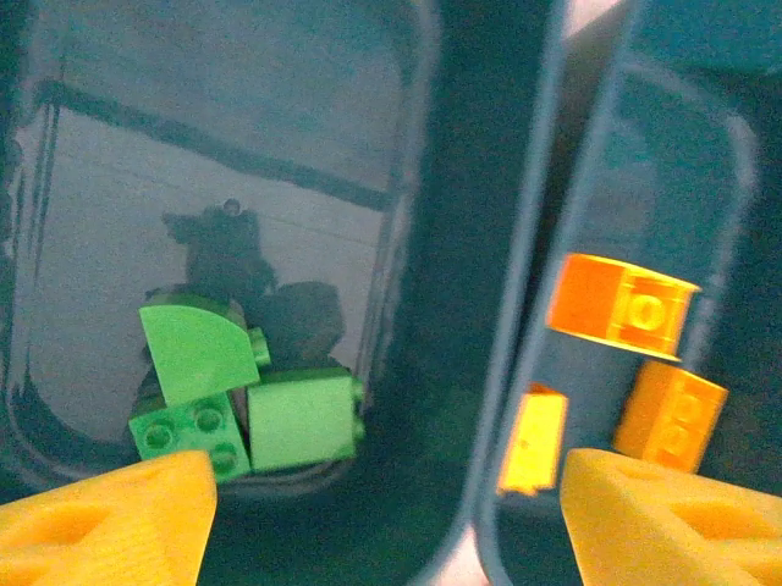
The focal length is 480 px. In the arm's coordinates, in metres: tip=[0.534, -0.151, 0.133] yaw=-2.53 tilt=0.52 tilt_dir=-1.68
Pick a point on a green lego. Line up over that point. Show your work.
Green lego: at (306, 421)
Going straight down, the gripper lands at: (301, 376)
Offset right in the picture ≈ 0.002 m
Offset up in the picture ≈ -0.017 m
Picture right, in the arm's axes = (cos(yaw), sin(yaw)) = (cos(-2.53), sin(-2.53)) = (-0.819, -0.574)
Picture up, in the arm's axes = (-sin(yaw), cos(yaw)) = (0.574, -0.819)
Move = offset right * picture right + offset up * picture up = 0.002 * (-0.819, -0.574) + (-0.017) * (0.574, -0.819) = (-0.011, 0.013) m
Target = tip + move = (0.534, -0.151) + (-0.011, 0.013) = (0.523, -0.138) m
Distance to move = sqrt((-0.011)^2 + 0.013^2) = 0.017 m
Lined up before the move (within 0.02 m)? 0.017 < 0.02, so yes
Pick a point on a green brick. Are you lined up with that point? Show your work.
Green brick: at (202, 350)
Going straight down, the gripper lands at: (301, 376)
Offset right in the picture ≈ -0.033 m
Offset up in the picture ≈ 0.015 m
Picture right, in the arm's axes = (cos(yaw), sin(yaw)) = (cos(-2.53), sin(-2.53)) = (-0.819, -0.574)
Picture up, in the arm's axes = (-sin(yaw), cos(yaw)) = (0.574, -0.819)
Move = offset right * picture right + offset up * picture up = -0.033 * (-0.819, -0.574) + 0.015 * (0.574, -0.819) = (0.036, 0.007) m
Target = tip + move = (0.534, -0.151) + (0.036, 0.007) = (0.570, -0.144) m
Distance to move = sqrt(0.036^2 + 0.007^2) = 0.037 m
Lined up (within 0.02 m)? 0.037 >= 0.02, so no
